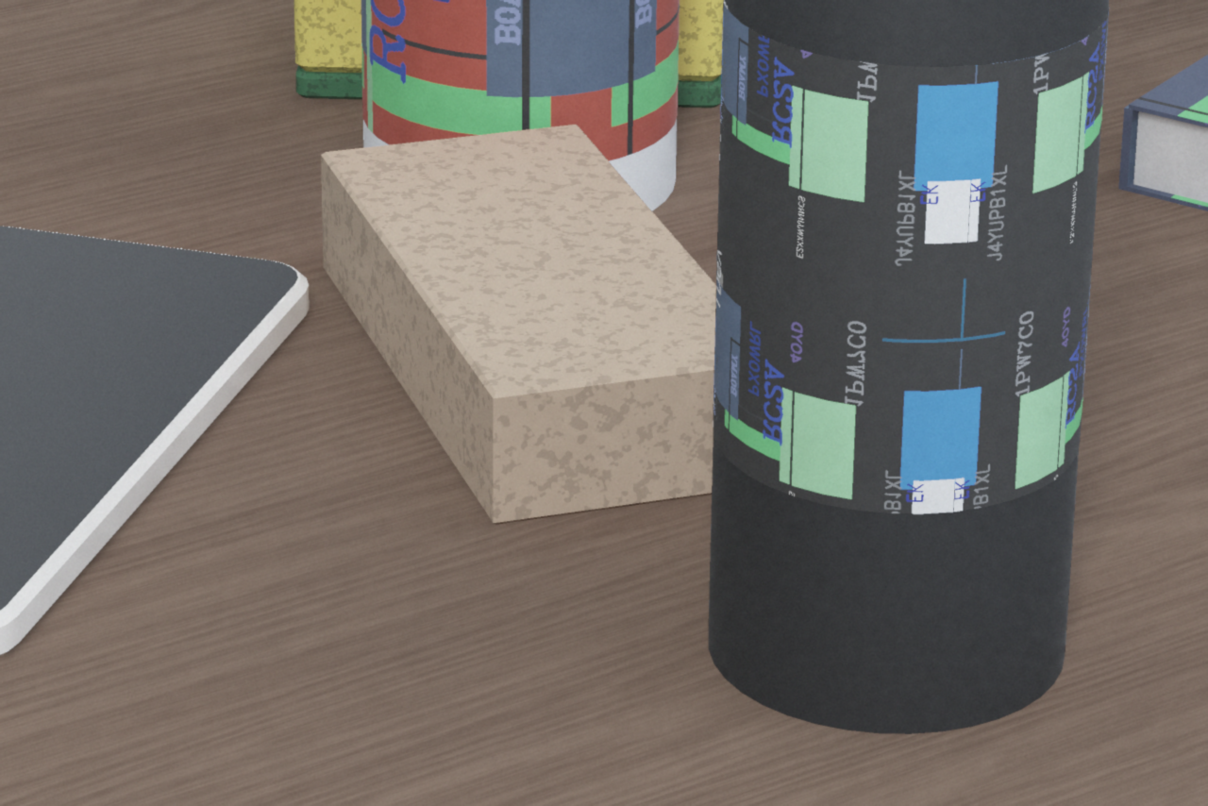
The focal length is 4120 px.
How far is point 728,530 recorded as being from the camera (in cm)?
67.1

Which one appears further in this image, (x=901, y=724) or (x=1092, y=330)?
(x=1092, y=330)

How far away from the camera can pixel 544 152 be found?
822 mm

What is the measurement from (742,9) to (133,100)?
311 millimetres

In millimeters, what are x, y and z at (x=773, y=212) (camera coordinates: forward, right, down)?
(637, 26, -29)

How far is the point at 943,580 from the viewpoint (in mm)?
655

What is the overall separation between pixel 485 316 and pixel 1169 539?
5.10 inches

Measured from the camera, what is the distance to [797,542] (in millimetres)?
657

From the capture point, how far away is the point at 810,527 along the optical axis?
0.655 meters

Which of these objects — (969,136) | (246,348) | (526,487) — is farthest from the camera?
(246,348)

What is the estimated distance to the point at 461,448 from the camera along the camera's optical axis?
2.444ft

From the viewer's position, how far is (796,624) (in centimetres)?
66.3

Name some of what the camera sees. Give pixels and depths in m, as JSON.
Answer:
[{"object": "box", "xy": [529, 316], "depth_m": 0.750}]

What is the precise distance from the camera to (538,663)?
0.686 m

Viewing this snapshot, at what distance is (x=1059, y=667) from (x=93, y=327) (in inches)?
8.24

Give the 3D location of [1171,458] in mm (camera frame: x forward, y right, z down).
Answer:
(759, 105, 10)

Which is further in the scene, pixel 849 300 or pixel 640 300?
pixel 640 300

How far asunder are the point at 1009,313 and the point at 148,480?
0.177 meters
